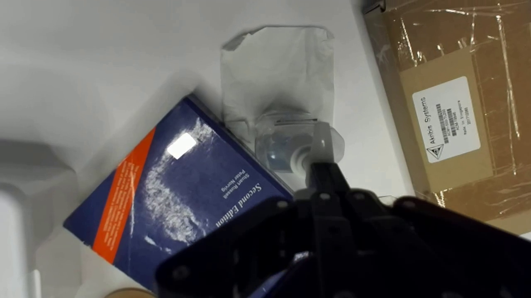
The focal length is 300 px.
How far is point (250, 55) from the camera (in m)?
0.314
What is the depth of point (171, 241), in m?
0.311
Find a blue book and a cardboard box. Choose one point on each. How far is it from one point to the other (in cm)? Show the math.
Blue book: at (188, 180), depth ≈ 29.9 cm
Cardboard box: at (452, 44), depth ≈ 28.3 cm
Gap across the image ≈ 28.0 cm
Depth gap = 29.9 - 28.3 = 1.6 cm
Distance = √(gap across the image² + depth gap²) = √(28.0² + 1.6²) = 28.0 cm
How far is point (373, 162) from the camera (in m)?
0.353
